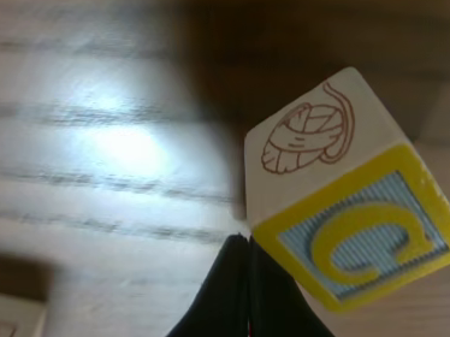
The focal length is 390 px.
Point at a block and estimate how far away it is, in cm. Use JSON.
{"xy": [355, 223], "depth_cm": 7.2}
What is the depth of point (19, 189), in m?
0.095
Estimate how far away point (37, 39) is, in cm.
7.7
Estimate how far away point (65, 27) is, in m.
0.076
